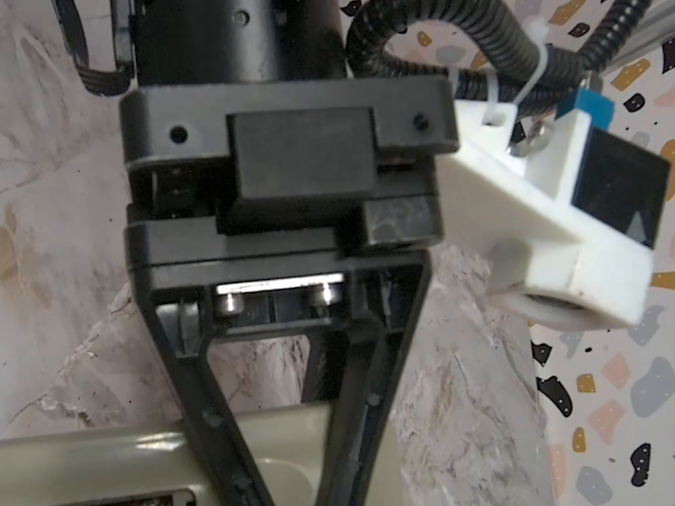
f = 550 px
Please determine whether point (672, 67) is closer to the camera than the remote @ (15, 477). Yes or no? no
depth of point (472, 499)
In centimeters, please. 53.2 cm
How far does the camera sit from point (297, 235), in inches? 4.6 in
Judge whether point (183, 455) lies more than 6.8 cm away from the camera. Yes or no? yes
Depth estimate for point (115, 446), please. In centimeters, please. 12.0 cm
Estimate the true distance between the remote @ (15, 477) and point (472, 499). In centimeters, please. 49.2 cm
